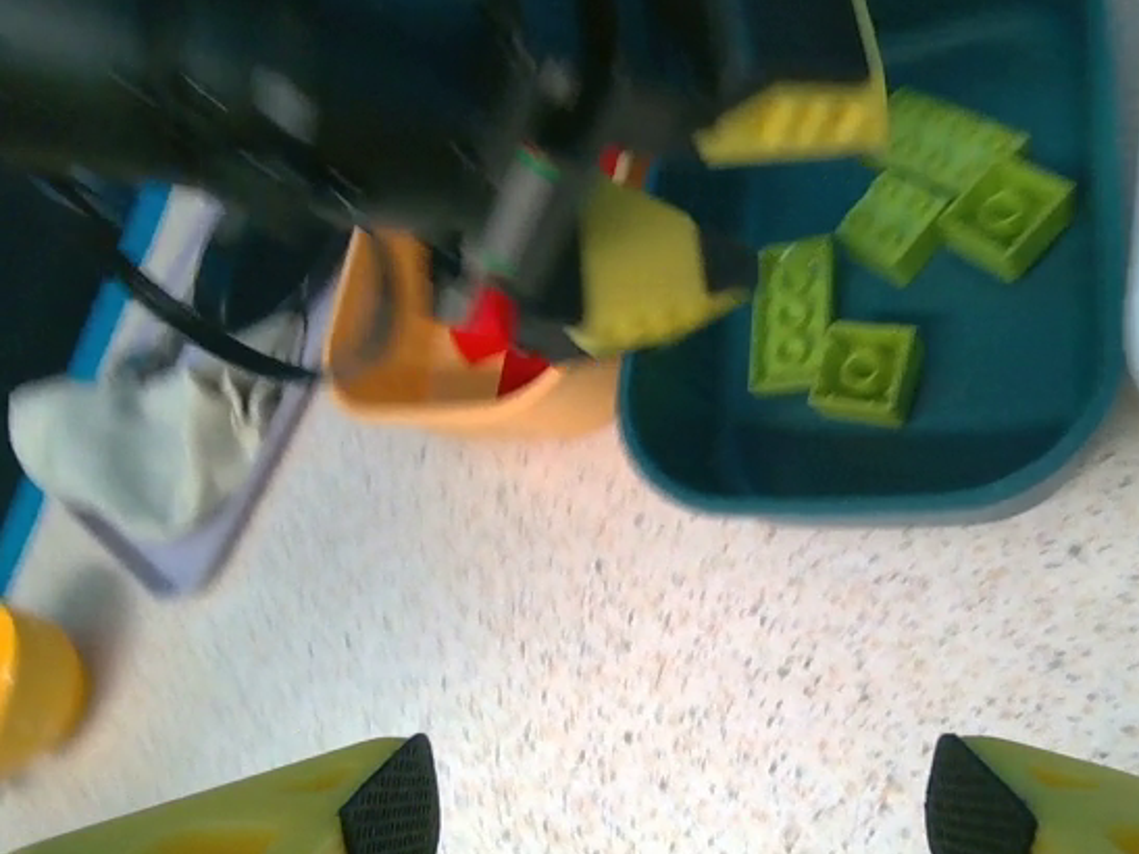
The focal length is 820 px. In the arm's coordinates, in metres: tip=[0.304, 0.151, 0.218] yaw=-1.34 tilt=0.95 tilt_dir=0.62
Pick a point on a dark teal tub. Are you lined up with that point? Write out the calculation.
Dark teal tub: at (1002, 40)
Where the gripper would land if lowered straight down: (982, 793)
Offset right in the image ≈ 0.054 m
Offset up in the image ≈ 0.285 m
Image right, in the arm's axes = (cos(yaw), sin(yaw)) = (cos(-1.34), sin(-1.34)) = (0.229, -0.973)
Image up, in the arm's axes = (-sin(yaw), cos(yaw)) = (0.973, 0.229)
Move = offset right · image right + offset up · image up = 0.054 · (0.229, -0.973) + 0.285 · (0.973, 0.229) = (0.290, 0.013) m
New position = tip + move = (0.304, 0.151) + (0.290, 0.013) = (0.594, 0.164) m
Distance to move = √(0.290² + 0.013²) = 0.290 m
Lined up (within 0.02 m)? 0.290 ≥ 0.02, so no
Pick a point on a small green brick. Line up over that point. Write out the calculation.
Small green brick: at (1006, 221)
Where the gripper would land if lowered straight down: (982, 793)
Offset right in the image ≈ 0.041 m
Offset up in the image ≈ 0.191 m
Image right, in the arm's axes = (cos(yaw), sin(yaw)) = (cos(-1.34), sin(-1.34)) = (0.229, -0.973)
Image up, in the arm's axes = (-sin(yaw), cos(yaw)) = (0.973, 0.229)
Move = offset right · image right + offset up · image up = 0.041 · (0.229, -0.973) + 0.191 · (0.973, 0.229) = (0.195, 0.004) m
New position = tip + move = (0.304, 0.151) + (0.195, 0.004) = (0.499, 0.155) m
Distance to move = √(0.195² + 0.004²) = 0.195 m
Lined up before moving (within 0.02 m)? 0.195 ≥ 0.02, so no
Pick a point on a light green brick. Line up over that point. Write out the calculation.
Light green brick: at (794, 298)
Where the gripper would land if lowered straight down: (982, 793)
Offset right in the image ≈ -0.043 m
Offset up in the image ≈ 0.191 m
Image right, in the arm's axes = (cos(yaw), sin(yaw)) = (cos(-1.34), sin(-1.34)) = (0.229, -0.973)
Image up, in the arm's axes = (-sin(yaw), cos(yaw)) = (0.973, 0.229)
Move = offset right · image right + offset up · image up = -0.043 · (0.229, -0.973) + 0.191 · (0.973, 0.229) = (0.176, 0.086) m
New position = tip + move = (0.304, 0.151) + (0.176, 0.086) = (0.480, 0.237) m
Distance to move = √(0.176² + 0.086²) = 0.196 m
Lined up before moving (within 0.02 m)? 0.196 ≥ 0.02, so no
